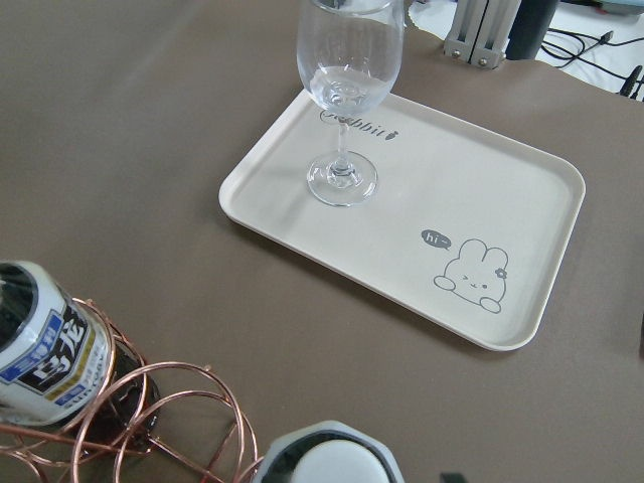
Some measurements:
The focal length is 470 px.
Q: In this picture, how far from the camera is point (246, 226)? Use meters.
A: Somewhere near 0.431 m.
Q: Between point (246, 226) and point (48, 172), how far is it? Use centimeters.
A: ~22.0 cm
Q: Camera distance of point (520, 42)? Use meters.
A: Roughly 0.654 m from the viewpoint.
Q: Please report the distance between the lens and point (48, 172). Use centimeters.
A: Looks like 47.3 cm.
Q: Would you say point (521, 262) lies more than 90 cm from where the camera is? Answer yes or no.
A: No
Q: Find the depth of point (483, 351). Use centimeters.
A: About 37.4 cm.
